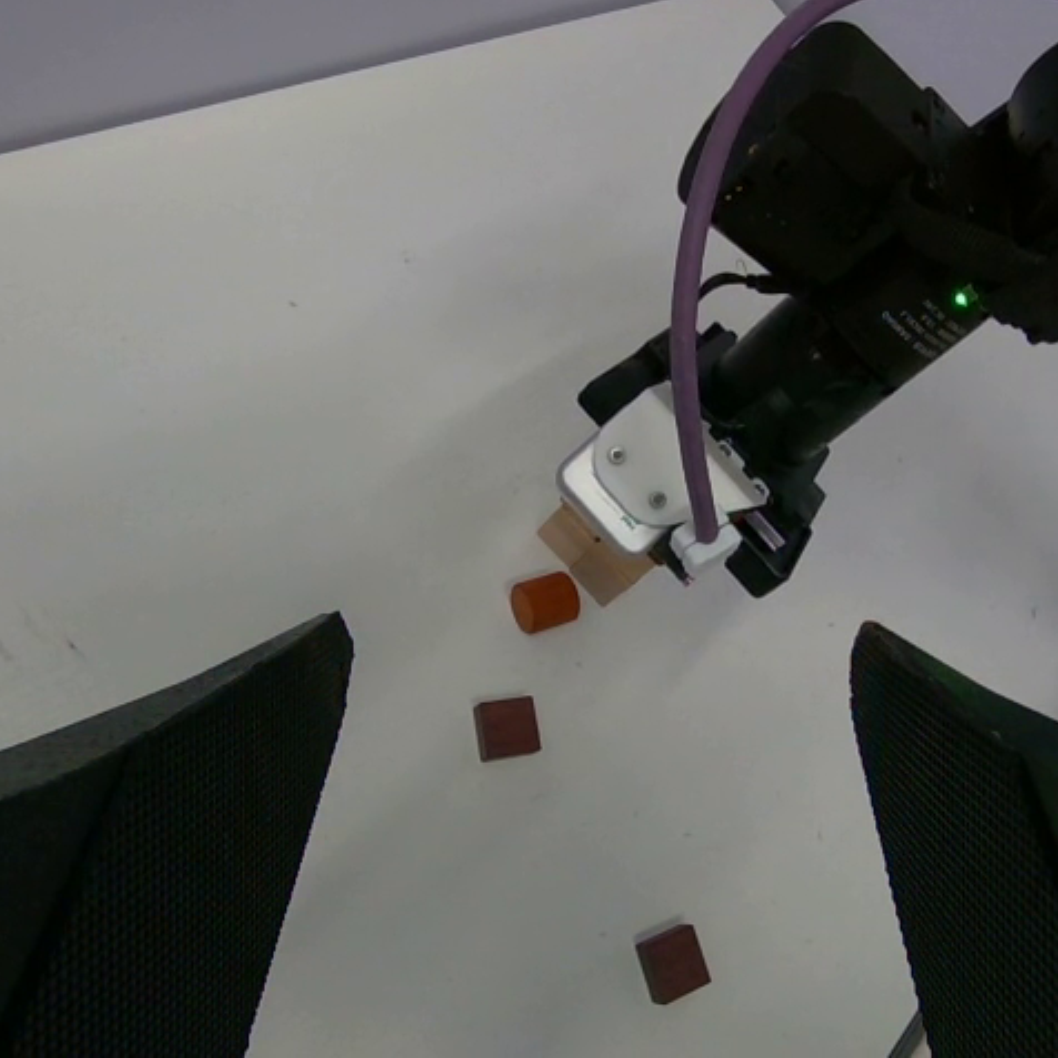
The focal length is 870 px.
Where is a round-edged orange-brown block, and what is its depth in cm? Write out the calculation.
Position in the image: (545, 601)
Opposite edges: (514, 611), (577, 594)
Size in pixels = √((577 - 514)² + (611 - 594)²) = 65 px
Physical size ≈ 3.5 cm
Depth = focal length × physical size / size in pixels = 870 × 3.5 / 65 = 46.8 cm
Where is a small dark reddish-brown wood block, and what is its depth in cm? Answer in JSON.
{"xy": [672, 963], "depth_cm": 44.6}
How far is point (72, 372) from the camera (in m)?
0.445
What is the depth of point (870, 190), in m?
0.266
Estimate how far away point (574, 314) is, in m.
0.596
